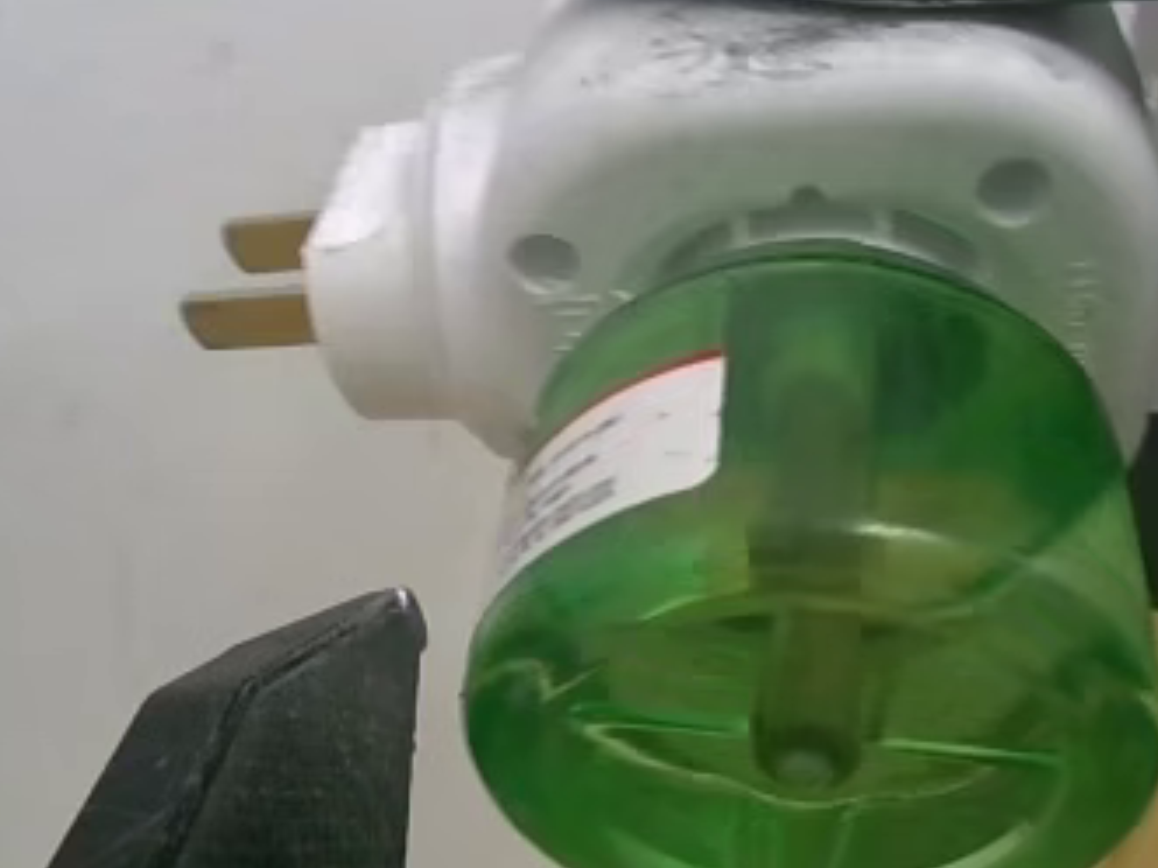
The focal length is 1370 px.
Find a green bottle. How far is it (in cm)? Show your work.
Pixel: (813, 666)
Opposite edges: (498, 591), (1145, 591)
Apparent size = 1145 - 498 = 647 px
Actual size ~ 4.2 cm
Depth = focal length * actual size / apparent size = 1370 * 4.2 / 647 = 8.9 cm
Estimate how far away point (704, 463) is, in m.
0.086
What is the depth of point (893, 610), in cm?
8.4
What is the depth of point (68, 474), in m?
0.254
